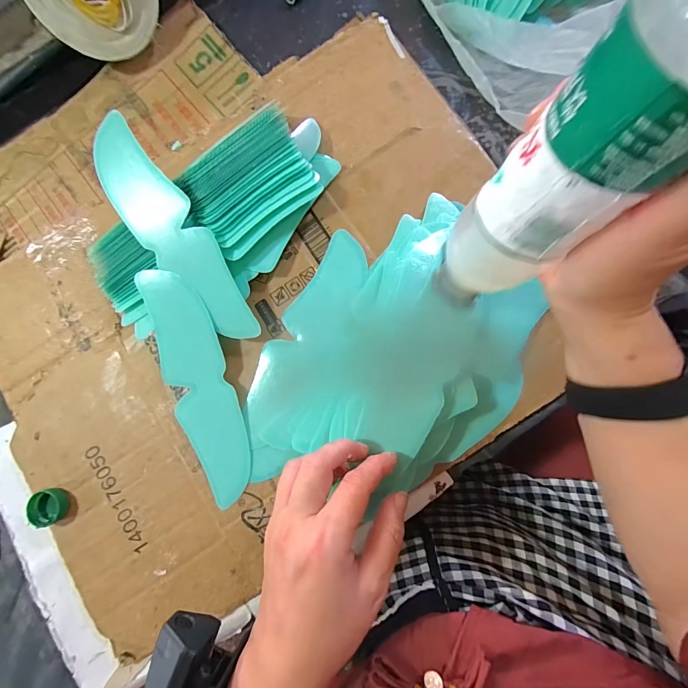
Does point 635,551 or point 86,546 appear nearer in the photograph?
point 635,551

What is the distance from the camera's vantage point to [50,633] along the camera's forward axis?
0.322 meters

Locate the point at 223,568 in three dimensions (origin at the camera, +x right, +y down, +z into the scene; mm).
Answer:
(-107, 200, 308)

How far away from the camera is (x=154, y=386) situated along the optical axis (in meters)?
0.332

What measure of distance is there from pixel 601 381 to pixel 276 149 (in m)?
0.310

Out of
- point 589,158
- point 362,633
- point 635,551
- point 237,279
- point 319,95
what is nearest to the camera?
point 589,158

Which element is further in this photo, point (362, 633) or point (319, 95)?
point (319, 95)

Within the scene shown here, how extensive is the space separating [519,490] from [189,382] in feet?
1.266

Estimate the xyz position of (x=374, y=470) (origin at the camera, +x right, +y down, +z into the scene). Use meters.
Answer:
(0.021, 0.088, 0.240)

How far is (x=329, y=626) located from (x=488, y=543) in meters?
0.192

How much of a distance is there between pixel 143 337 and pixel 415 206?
284 millimetres

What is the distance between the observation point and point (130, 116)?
1.249ft

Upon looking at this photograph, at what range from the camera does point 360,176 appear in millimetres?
328

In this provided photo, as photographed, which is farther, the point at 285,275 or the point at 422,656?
the point at 285,275

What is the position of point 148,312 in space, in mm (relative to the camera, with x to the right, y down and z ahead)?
(-180, -29, 318)

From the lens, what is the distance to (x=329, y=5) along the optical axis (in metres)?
0.380

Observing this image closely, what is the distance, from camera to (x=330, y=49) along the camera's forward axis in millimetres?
360

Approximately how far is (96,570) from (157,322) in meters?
0.233

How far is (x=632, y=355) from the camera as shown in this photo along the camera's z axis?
0.190 metres

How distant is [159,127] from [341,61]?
208mm

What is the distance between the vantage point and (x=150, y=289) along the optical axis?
31.2 centimetres

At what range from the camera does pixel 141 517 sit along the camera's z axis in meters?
0.319

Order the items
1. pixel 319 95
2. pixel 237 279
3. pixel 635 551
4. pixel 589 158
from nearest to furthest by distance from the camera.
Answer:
pixel 589 158 → pixel 635 551 → pixel 237 279 → pixel 319 95
